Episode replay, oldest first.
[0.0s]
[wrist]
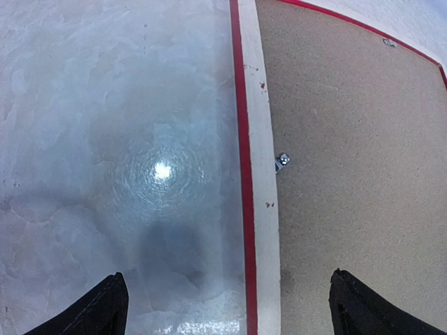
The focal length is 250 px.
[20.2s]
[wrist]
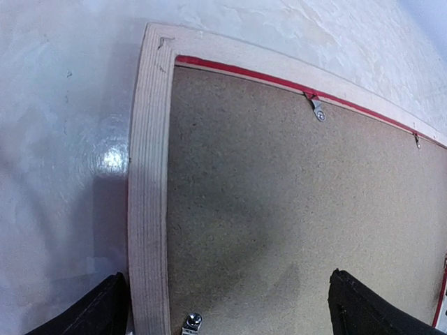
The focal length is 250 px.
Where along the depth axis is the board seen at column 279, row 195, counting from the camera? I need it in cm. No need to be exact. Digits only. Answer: 13
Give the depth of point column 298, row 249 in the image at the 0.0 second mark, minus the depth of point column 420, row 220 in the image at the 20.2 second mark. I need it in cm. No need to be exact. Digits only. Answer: -5
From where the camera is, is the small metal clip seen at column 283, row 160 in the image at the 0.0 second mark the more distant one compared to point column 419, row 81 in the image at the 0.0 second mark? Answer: No
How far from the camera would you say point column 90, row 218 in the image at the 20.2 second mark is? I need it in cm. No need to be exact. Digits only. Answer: 9
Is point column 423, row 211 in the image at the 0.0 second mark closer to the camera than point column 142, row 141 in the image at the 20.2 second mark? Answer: No
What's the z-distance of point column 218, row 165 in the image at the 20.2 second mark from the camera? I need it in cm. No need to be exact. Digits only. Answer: 11
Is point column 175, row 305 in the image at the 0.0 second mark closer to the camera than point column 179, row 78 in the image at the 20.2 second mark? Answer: No
